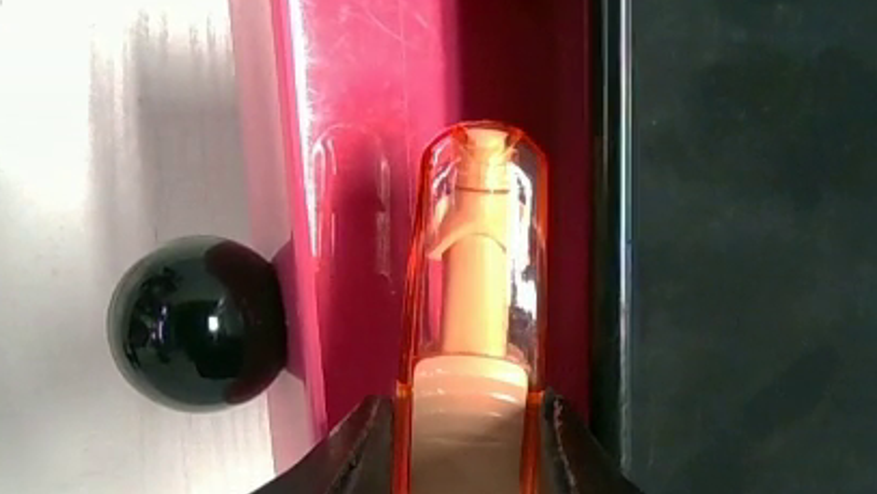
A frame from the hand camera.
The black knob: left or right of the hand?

left

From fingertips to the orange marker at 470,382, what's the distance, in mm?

16 mm

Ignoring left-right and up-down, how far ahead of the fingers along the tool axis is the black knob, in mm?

5 mm

